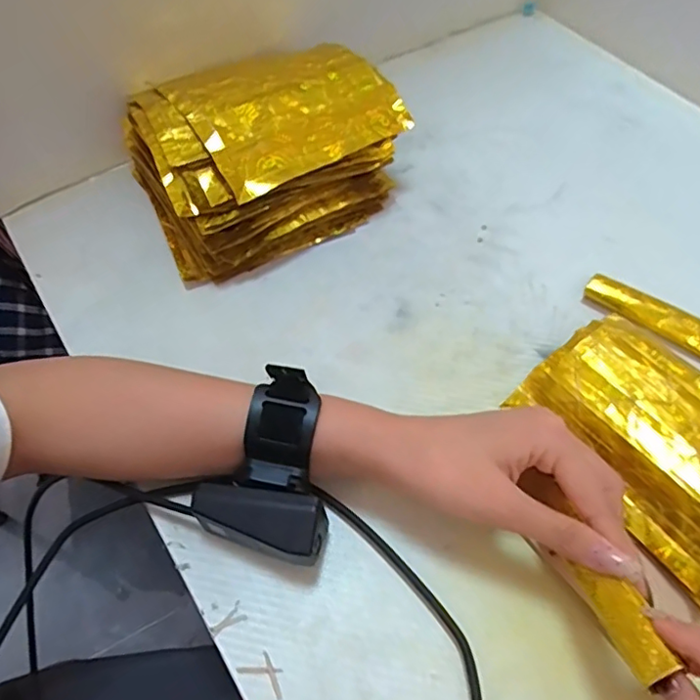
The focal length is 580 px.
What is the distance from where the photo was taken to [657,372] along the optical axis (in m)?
0.34

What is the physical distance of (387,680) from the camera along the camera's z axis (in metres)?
0.28

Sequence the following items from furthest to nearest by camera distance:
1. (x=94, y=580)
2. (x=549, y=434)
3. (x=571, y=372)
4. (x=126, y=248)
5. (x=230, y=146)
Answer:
(x=94, y=580), (x=126, y=248), (x=230, y=146), (x=571, y=372), (x=549, y=434)

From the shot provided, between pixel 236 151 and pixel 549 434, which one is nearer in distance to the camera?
pixel 549 434

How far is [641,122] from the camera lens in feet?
1.75

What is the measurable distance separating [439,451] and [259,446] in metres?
0.09

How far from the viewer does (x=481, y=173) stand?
491mm

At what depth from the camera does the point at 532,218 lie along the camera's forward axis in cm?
46.6

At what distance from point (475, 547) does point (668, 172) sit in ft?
1.20

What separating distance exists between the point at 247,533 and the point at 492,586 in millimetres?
134

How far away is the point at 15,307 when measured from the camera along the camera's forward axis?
2.199 ft

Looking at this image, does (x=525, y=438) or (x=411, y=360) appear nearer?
(x=525, y=438)

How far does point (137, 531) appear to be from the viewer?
105.9 cm

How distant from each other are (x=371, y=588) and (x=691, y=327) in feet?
0.88

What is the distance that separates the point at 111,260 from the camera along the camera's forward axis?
43.6 centimetres

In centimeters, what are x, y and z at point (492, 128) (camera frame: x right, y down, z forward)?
(12.5, -19.5, 52.4)

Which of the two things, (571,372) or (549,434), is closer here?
(549,434)

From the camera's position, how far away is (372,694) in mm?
279

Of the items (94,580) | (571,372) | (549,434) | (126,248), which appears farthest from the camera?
(94,580)

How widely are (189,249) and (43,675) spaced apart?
364mm

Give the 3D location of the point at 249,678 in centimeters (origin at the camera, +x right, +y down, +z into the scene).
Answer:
(-5.1, 16.6, 28.6)

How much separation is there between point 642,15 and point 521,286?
1.363 feet

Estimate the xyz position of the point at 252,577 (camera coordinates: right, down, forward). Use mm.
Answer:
(-54, 126, 315)
